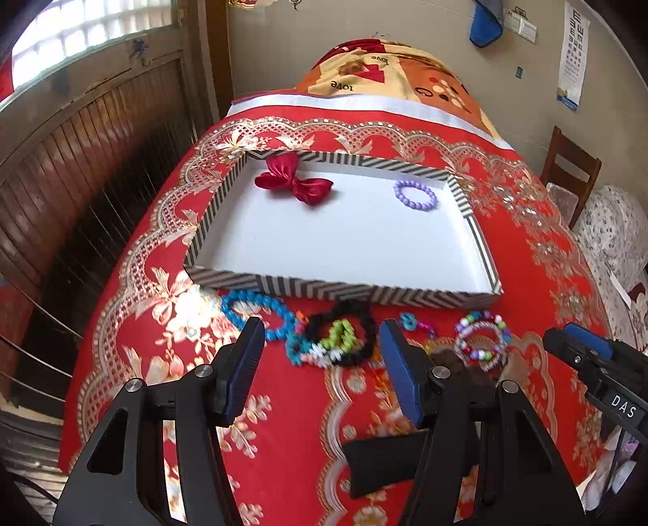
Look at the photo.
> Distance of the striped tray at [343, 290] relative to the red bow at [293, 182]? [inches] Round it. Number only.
7
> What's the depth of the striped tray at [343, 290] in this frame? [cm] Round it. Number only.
22
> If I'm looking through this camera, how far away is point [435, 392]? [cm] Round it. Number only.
7
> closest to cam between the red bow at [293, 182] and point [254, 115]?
red bow at [293, 182]
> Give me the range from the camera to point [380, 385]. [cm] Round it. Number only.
20
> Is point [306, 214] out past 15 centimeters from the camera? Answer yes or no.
Yes.
